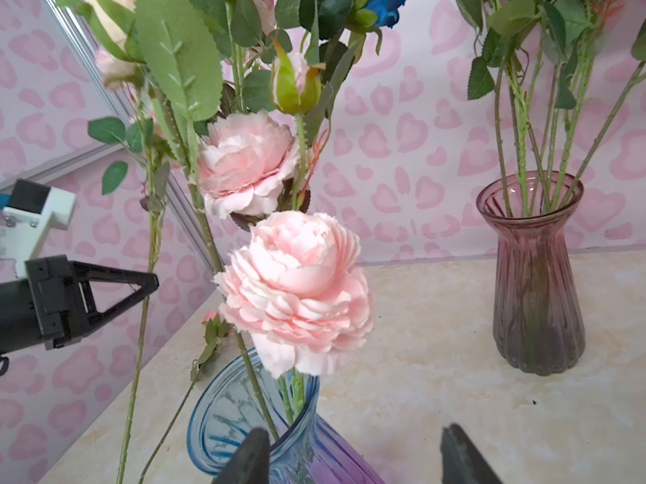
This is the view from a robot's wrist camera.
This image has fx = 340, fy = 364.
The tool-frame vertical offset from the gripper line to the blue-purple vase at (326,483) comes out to 0.185 meters down.
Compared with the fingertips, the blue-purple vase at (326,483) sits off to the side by 0.018 meters to the left.
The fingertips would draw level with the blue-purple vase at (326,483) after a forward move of 0.100 meters.
